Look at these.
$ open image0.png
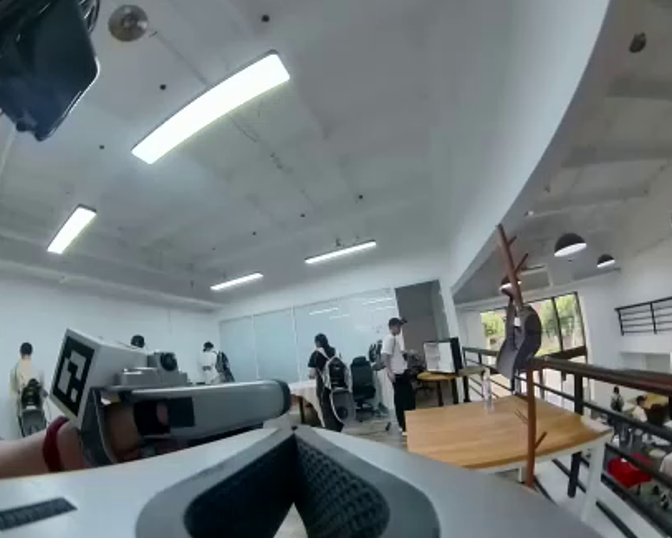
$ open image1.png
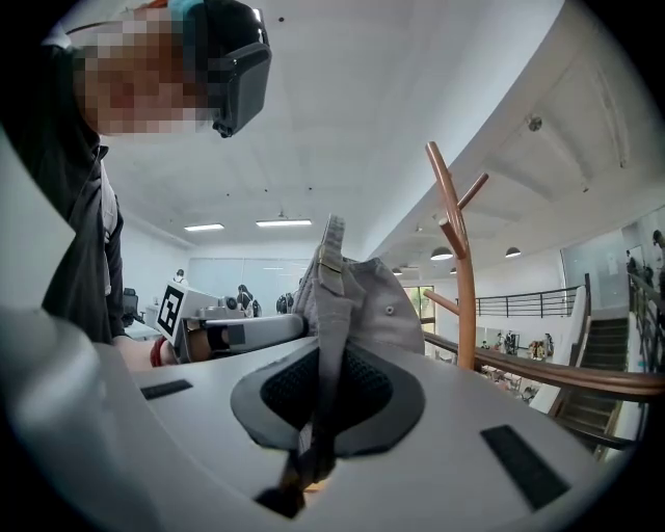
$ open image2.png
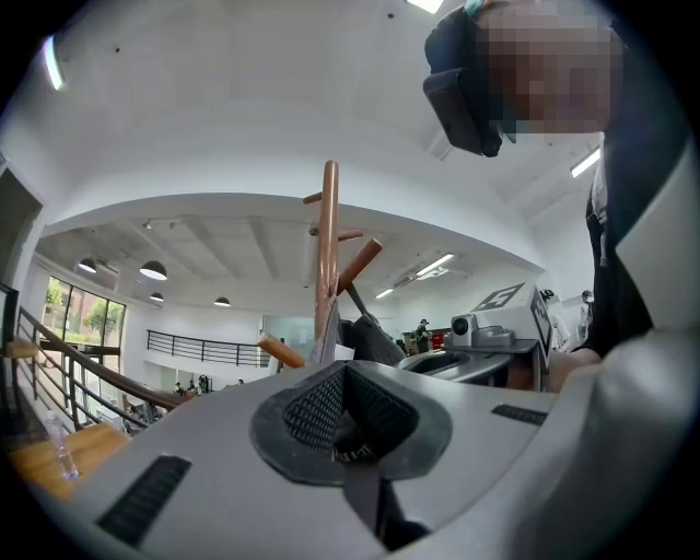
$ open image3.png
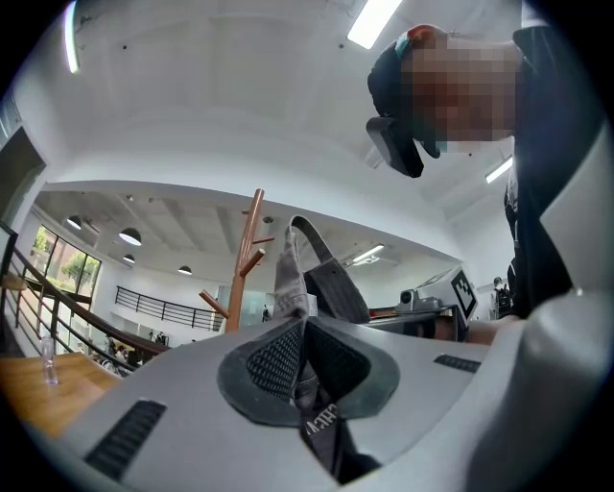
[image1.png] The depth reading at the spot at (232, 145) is 202 cm.
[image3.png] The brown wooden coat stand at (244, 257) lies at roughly 36 cm from the camera.
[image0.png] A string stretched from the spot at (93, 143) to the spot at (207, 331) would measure 462 cm.
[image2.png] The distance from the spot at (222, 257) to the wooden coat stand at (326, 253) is 506 cm.
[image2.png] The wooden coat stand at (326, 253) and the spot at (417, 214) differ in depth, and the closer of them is the wooden coat stand at (326, 253).
